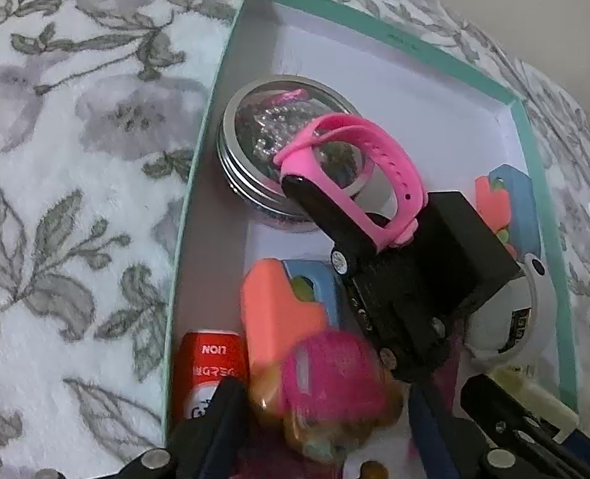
- camera to pixel (552, 213) distance pls
Measure in millimeters.
- 227 millimeters.
- Pixel (378, 258) is how far from pixel (376, 414)? Measure in millimeters.
- 74 millimeters.
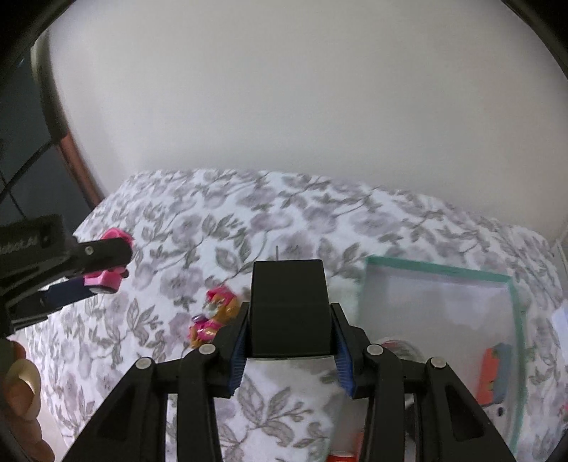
- camera to pixel (163, 134) distance pls
Measure in millimeters.
- 544 millimeters.
- Pixel (163, 134) is how far from pixel (117, 169)? Measure in millimeters.
- 503 millimeters.
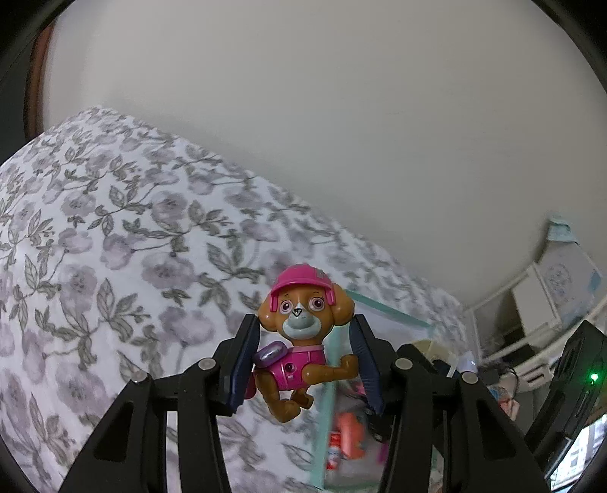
- camera to pixel (237, 142) distance pls
Measure in millimeters.
- 443 millimeters.
- Pixel (470, 187) is how far from pixel (435, 275)? Measure in millimeters.
- 269 millimeters.
